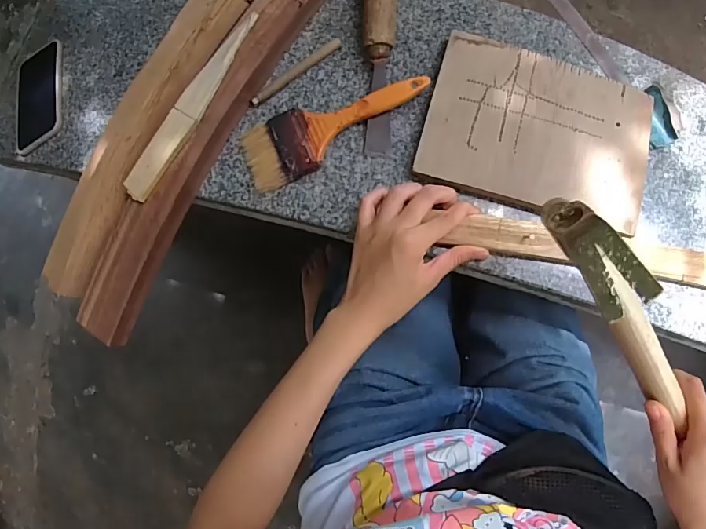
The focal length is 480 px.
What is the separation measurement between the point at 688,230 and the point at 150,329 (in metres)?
1.085

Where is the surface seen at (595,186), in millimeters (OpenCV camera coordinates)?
(220, -78, 402)

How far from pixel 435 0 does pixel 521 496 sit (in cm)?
49.5

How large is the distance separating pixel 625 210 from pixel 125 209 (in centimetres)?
48.3

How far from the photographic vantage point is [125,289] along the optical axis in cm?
43.4

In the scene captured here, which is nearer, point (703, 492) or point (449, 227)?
point (703, 492)

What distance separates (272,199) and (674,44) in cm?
178.7

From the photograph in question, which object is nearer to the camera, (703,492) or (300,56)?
(703,492)

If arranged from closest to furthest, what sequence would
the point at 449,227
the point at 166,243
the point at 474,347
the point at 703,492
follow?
the point at 703,492 < the point at 449,227 < the point at 166,243 < the point at 474,347

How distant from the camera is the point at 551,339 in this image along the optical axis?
1.637 ft

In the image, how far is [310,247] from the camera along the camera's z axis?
1.037 metres

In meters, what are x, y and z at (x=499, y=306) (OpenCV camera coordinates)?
(0.166, 0.046, 0.529)

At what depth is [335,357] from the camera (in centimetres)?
39.7

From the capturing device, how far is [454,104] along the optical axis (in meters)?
0.425

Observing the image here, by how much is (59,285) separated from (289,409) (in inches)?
10.85

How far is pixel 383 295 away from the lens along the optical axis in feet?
1.301

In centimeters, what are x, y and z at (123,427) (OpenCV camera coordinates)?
(-60.1, 38.7, 108.0)

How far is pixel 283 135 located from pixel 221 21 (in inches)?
6.49

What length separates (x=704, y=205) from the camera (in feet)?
1.328

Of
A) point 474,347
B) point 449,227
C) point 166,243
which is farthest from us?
point 474,347

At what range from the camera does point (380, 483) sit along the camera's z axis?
15.47 inches

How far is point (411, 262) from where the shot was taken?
394 mm

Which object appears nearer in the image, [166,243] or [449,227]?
[449,227]
